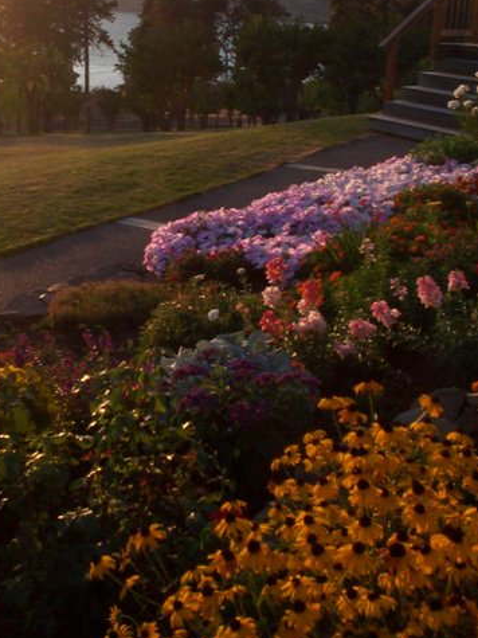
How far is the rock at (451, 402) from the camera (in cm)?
412.1
